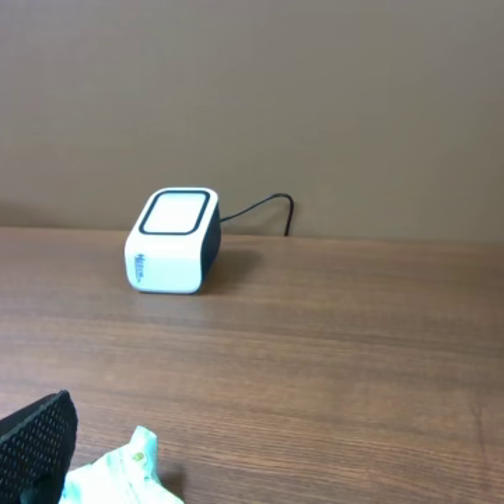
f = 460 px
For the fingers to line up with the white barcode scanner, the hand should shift 5.3 in left.
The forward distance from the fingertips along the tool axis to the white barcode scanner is 14.8 in.
